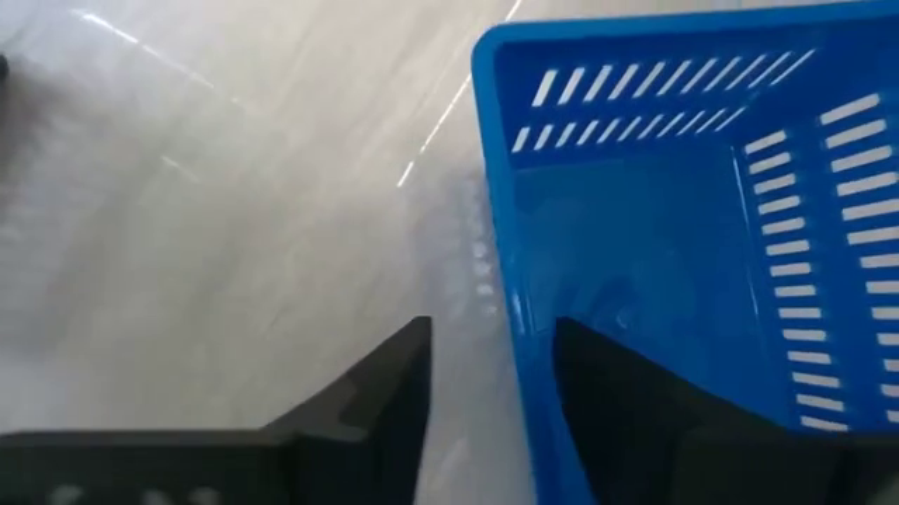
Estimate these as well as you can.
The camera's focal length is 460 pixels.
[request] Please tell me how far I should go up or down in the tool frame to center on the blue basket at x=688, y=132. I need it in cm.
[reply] up 4.2 cm
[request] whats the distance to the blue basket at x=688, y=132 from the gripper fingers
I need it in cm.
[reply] 11.0 cm
